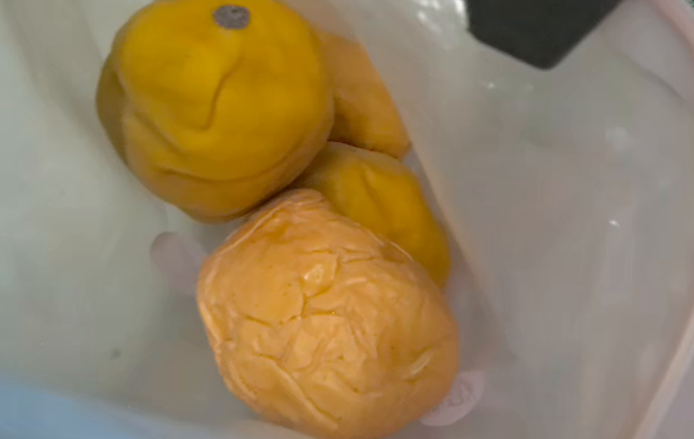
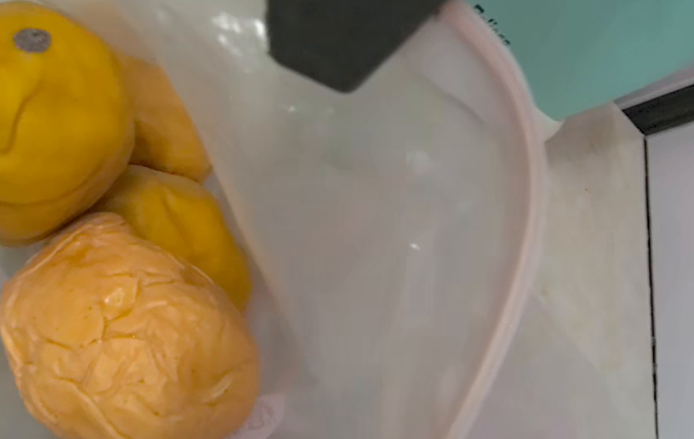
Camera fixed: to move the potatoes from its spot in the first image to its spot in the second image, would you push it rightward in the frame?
No
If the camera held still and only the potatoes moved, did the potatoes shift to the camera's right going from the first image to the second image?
No
